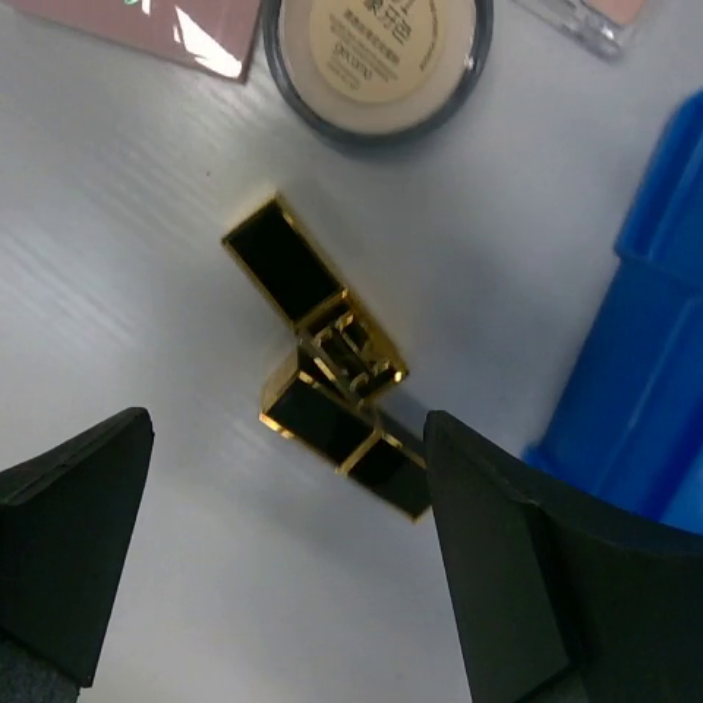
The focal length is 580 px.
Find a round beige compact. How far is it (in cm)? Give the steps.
Pixel: (371, 69)
Edge pixels: (273, 71), (481, 71)
Apparent size = 481 - 273 = 208 px
Actual size ~ 5.8 cm
Depth = focal length * actual size / apparent size = 580 * 5.8 / 208 = 16.2 cm
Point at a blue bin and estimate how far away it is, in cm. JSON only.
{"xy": [656, 423], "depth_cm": 15.9}
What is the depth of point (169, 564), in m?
0.244
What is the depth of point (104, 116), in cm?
18.2
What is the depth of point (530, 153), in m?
0.189
